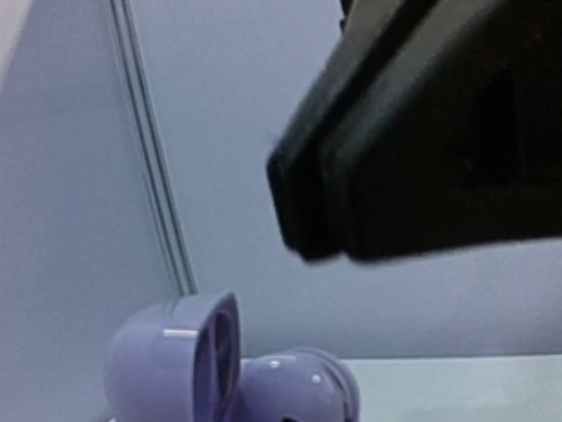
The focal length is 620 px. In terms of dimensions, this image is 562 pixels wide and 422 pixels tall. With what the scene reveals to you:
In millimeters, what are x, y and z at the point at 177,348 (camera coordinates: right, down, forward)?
(-14, 18, 81)

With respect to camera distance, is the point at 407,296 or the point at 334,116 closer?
the point at 334,116

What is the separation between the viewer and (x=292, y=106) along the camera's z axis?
0.964 meters

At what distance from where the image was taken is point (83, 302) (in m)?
0.916

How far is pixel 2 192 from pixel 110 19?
1.313ft

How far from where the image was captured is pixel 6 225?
2.632 feet

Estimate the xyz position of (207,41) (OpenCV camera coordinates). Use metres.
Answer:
(-0.121, -0.281, 1.000)

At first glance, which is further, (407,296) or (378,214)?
(407,296)

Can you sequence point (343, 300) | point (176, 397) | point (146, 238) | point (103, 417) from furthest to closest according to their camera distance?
point (146, 238)
point (343, 300)
point (103, 417)
point (176, 397)

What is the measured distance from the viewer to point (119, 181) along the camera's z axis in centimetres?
102.6

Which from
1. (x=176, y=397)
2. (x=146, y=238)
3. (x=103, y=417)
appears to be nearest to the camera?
(x=176, y=397)

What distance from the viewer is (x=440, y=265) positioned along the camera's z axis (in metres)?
0.918

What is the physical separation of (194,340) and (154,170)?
1.036 m

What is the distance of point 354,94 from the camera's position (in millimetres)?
90

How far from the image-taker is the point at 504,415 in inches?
27.36

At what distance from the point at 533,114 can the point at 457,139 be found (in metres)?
0.032

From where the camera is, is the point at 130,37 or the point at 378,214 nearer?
the point at 378,214

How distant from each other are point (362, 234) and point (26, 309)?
32.67 inches

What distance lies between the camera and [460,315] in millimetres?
917

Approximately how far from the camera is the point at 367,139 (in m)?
0.079

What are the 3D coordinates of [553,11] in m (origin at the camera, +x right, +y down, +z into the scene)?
(0.043, -0.032, 0.090)

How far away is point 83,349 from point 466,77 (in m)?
0.907

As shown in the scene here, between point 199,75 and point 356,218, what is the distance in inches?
38.66
